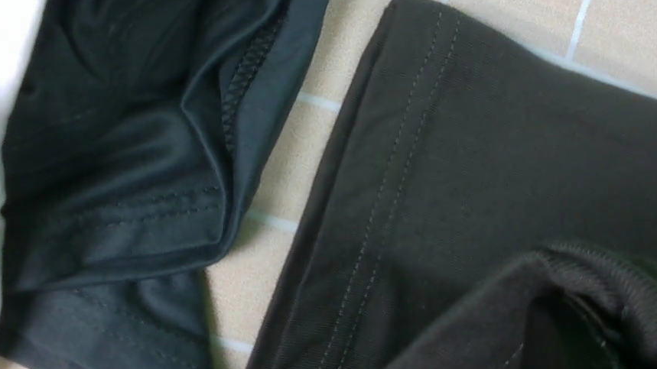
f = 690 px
Estimate how far the point at column 202, row 217 lies from the point at column 317, row 325 in the physical scene.
[a] 15.8 cm
[b] 28.3 cm
[c] 8.8 cm
[d] 4.9 cm
=> [d] 4.9 cm
In this picture, how far from the camera is the point at column 609, row 156?
[a] 79.1 cm
[b] 42.4 cm
[c] 22.8 cm
[d] 147.4 cm
=> [c] 22.8 cm
Next: the point at column 418, row 173 or the point at column 64, row 3, which is closer to the camera?
[a] the point at column 418, row 173
[b] the point at column 64, row 3
=> [b] the point at column 64, row 3
For the log: distance between the point at column 420, row 153 and the point at column 418, row 173? I need it in cm.
=> 0.6 cm
How far does the point at column 64, row 3 sit from the point at column 609, row 156?
[a] 17.1 cm
[b] 8.8 cm
=> [a] 17.1 cm
In this picture, how far from the camera is the point at column 202, row 217?
[a] 9.5 cm
[b] 19.3 cm
[c] 39.2 cm
=> [b] 19.3 cm
